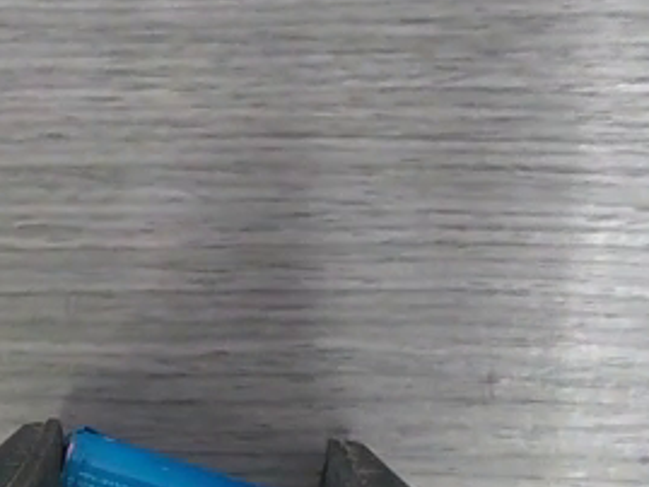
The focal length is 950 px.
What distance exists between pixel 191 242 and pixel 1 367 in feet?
0.122

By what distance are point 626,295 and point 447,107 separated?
0.040 m

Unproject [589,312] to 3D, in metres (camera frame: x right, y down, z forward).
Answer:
(0.041, 0.011, 0.151)

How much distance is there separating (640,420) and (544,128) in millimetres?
48

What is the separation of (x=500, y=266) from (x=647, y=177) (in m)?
0.025

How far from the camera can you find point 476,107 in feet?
0.489

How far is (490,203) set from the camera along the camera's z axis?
0.492ft

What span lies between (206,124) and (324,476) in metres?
0.058

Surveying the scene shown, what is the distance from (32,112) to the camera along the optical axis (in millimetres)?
146

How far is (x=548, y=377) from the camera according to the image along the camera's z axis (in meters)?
0.152

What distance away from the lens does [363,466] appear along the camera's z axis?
0.423 feet

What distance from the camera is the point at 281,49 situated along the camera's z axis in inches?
5.80

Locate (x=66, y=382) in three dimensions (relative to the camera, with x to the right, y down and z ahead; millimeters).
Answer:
(-42, 22, 148)

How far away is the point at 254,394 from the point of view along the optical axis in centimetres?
14.9

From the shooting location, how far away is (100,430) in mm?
149

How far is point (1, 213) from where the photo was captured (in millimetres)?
146

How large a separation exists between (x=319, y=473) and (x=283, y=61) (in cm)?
6.5

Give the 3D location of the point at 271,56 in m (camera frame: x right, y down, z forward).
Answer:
(-0.008, -0.028, 0.147)
